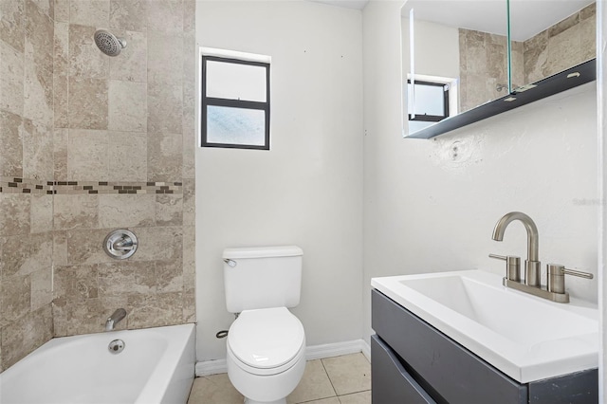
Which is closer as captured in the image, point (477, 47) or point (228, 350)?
point (477, 47)

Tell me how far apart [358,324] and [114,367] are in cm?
149

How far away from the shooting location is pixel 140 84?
1.61m

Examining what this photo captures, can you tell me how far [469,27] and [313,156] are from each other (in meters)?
1.07

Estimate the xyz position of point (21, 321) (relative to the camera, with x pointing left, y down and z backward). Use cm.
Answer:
(135, 57, -131)

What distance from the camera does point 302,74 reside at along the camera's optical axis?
185 cm

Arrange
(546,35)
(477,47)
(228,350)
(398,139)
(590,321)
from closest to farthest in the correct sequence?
1. (590,321)
2. (546,35)
3. (477,47)
4. (228,350)
5. (398,139)

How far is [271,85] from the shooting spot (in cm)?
181

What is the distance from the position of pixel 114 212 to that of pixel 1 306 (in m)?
0.60

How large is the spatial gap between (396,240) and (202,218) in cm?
116

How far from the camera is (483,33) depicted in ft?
3.07

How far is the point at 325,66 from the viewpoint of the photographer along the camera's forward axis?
189cm

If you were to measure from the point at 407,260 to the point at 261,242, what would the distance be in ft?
2.89

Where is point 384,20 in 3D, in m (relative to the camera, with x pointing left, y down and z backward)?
(-0.49, -1.09, -1.65)

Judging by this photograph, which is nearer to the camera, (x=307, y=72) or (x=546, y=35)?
(x=546, y=35)

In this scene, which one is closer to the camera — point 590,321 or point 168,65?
point 590,321

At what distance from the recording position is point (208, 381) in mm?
1636

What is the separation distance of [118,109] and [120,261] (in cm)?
88

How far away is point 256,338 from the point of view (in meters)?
1.27

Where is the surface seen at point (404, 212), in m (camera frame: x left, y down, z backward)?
(-0.54, 0.06, -1.47)

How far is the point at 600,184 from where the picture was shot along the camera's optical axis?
30 centimetres

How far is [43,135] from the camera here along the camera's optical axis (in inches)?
56.6

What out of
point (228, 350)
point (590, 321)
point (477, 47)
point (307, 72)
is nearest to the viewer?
point (590, 321)
